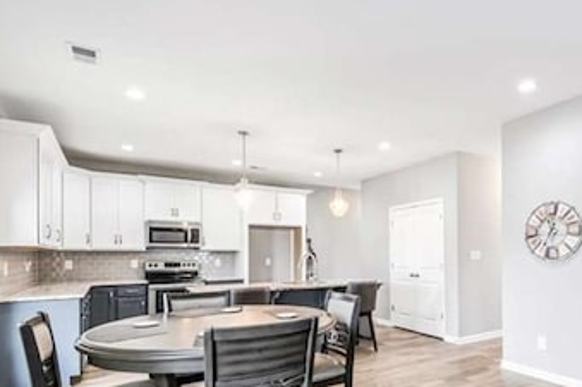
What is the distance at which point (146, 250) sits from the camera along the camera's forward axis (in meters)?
6.89

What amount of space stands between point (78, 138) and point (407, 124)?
381 centimetres

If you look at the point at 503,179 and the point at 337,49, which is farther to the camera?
the point at 503,179

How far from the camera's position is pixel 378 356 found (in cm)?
477

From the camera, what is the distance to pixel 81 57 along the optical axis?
3.57 meters

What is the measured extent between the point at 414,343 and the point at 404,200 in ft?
7.20

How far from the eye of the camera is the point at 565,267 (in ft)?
11.4

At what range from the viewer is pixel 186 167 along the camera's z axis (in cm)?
743

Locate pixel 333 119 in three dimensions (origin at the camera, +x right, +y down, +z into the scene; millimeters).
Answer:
(475, -713, 4587)

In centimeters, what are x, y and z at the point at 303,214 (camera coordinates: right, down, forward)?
(26, 38, 758)

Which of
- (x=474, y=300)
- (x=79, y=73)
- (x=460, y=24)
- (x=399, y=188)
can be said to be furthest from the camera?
(x=399, y=188)

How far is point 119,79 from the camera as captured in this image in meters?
3.96

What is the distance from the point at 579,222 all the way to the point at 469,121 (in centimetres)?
153

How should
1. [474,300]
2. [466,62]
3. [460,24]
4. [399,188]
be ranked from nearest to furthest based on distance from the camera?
[460,24] → [466,62] → [474,300] → [399,188]

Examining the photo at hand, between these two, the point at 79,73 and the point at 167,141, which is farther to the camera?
the point at 167,141

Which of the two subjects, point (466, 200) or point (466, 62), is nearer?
point (466, 62)

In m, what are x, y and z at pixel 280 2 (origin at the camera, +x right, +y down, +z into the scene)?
(-0.02, -1.01, 2.65)

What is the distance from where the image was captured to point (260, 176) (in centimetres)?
802

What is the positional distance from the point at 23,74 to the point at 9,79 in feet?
0.65

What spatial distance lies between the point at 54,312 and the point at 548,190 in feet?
14.7

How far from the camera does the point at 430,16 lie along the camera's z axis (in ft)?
8.60

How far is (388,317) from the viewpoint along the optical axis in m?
6.74

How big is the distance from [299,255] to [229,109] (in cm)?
375
